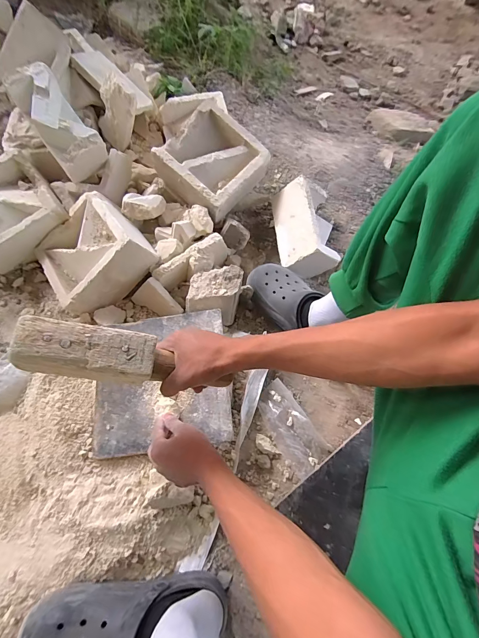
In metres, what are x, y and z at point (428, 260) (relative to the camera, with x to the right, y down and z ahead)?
(0.195, -0.060, 0.321)

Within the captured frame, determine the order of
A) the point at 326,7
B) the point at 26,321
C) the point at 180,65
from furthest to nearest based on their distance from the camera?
the point at 326,7
the point at 180,65
the point at 26,321

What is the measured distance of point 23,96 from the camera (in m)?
0.624

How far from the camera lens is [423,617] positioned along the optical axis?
243mm

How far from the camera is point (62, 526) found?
1.594ft

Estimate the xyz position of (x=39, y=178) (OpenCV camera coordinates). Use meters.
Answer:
(-0.451, -0.316, 0.699)

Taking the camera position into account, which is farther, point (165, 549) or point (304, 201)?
point (304, 201)

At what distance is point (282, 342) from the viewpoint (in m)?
0.351

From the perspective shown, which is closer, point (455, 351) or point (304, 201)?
point (455, 351)

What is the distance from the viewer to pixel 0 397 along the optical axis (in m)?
0.591

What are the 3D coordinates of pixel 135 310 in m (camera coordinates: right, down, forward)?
(-0.227, -0.019, 0.679)

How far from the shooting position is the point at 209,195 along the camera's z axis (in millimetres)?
682

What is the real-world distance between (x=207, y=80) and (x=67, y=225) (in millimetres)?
665

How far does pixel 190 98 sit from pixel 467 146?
76.4 centimetres

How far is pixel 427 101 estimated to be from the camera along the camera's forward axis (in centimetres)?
140.0

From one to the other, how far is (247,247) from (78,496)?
612 mm

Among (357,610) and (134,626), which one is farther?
(134,626)

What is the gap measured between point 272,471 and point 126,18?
1.381 m

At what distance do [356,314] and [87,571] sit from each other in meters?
0.570

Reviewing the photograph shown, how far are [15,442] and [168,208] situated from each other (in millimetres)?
565

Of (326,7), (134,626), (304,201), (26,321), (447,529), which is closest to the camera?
(447,529)

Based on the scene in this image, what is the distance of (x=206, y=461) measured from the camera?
41.0 centimetres

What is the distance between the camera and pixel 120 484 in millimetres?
520
